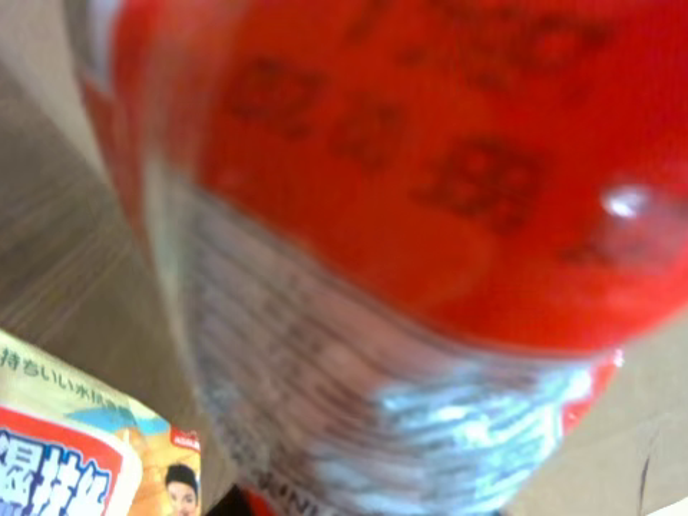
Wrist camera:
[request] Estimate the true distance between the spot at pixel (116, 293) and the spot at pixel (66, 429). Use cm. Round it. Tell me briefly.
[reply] Straight line: 11cm.
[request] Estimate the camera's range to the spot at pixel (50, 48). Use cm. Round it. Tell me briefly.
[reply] I'd say 27cm.
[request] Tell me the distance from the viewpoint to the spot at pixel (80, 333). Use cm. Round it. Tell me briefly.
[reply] Estimated at 22cm.
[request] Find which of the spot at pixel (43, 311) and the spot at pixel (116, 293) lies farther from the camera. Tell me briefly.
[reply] That would be the spot at pixel (116, 293).
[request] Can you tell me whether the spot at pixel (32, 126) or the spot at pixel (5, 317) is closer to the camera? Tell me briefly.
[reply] It's the spot at pixel (5, 317).
